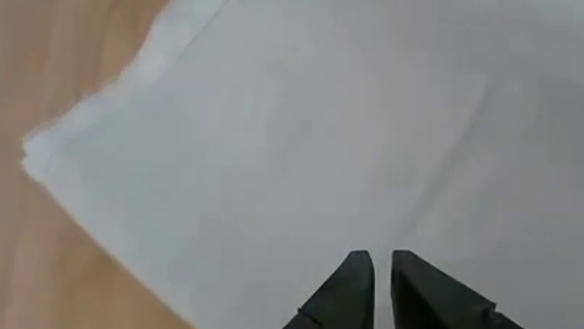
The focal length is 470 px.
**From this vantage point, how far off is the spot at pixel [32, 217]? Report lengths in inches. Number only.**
7.3

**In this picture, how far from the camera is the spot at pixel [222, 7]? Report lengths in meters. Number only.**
0.194

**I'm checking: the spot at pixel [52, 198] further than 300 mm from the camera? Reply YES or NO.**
NO

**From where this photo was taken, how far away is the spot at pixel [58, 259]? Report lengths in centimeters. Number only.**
17.4

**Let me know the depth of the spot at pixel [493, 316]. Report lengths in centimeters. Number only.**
6.8

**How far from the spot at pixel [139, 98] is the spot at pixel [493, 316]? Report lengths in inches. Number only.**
6.4

